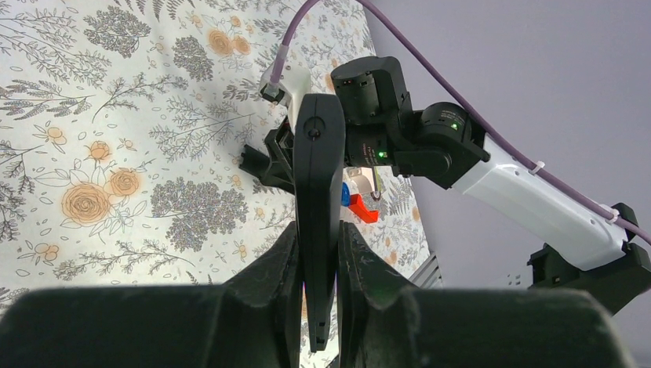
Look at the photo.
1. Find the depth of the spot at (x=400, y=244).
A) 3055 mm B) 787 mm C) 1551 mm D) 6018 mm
B
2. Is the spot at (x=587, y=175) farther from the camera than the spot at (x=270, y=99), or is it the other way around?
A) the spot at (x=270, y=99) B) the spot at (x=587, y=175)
B
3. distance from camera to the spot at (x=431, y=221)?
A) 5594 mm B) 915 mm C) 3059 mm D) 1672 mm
B
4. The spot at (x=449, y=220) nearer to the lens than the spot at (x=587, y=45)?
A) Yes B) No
B
